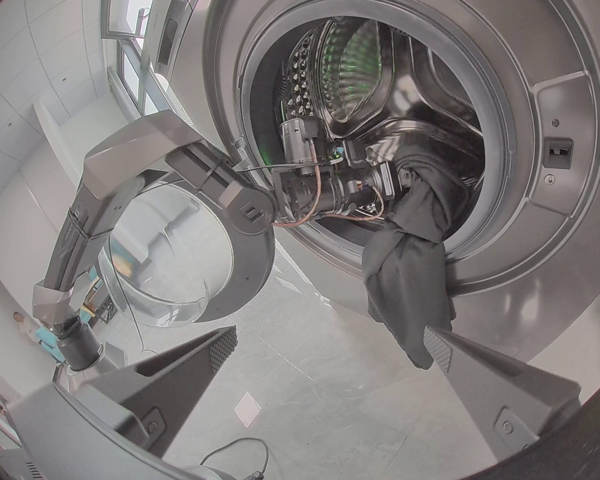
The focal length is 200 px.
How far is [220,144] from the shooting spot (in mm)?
335

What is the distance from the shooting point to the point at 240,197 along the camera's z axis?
0.686 ft

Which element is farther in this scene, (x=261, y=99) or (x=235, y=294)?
(x=235, y=294)

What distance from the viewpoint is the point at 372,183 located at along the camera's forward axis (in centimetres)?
23.9

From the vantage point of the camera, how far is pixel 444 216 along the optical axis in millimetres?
193

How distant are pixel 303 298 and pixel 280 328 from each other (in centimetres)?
13.7

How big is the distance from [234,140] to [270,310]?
639 millimetres

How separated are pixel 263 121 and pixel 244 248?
23.5 cm

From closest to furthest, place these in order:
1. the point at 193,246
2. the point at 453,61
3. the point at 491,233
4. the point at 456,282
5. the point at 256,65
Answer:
the point at 453,61, the point at 491,233, the point at 256,65, the point at 456,282, the point at 193,246

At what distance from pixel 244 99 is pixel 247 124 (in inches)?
1.46

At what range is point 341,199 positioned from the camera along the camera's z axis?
0.772ft

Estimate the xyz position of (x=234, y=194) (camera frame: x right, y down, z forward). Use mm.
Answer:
(-70, -47, 207)

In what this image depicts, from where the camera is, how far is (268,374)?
57.5 centimetres

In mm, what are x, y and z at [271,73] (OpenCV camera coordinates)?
(-40, -198, 198)

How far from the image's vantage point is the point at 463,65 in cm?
7.1

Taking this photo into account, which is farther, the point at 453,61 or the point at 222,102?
the point at 222,102

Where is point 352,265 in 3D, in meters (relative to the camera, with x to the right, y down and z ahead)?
(0.098, 0.048, 0.373)

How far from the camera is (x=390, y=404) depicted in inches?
14.03

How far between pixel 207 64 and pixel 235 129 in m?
0.108

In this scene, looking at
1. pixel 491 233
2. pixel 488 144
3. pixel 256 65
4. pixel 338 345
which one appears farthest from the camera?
pixel 338 345

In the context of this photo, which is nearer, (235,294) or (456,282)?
(456,282)

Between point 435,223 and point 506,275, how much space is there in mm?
103

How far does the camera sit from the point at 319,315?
2.129 feet
